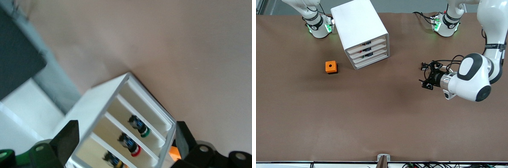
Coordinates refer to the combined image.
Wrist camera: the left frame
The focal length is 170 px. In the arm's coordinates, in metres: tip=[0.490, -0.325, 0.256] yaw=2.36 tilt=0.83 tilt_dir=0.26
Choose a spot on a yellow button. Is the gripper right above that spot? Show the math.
Yellow button: at (112, 161)
Where the gripper would land: (194, 16)
Offset right in the picture ≈ -0.091 m
Offset up in the picture ≈ -0.348 m
Picture right, in the arm's axes = (cos(yaw), sin(yaw)) = (cos(2.36), sin(2.36)) = (-0.710, 0.704)
Picture up, in the arm's axes = (-sin(yaw), cos(yaw)) = (-0.704, -0.710)
Move = offset right * picture right + offset up * picture up = -0.091 * (-0.710, 0.704) + (-0.348) * (-0.704, -0.710) = (0.310, 0.183) m
New position = tip + move = (0.490, -0.325) + (0.310, 0.183) = (0.800, -0.142) m
Distance to move = sqrt(0.310^2 + 0.183^2) = 0.360 m
Lined up (within 0.02 m)? 0.360 >= 0.02, so no
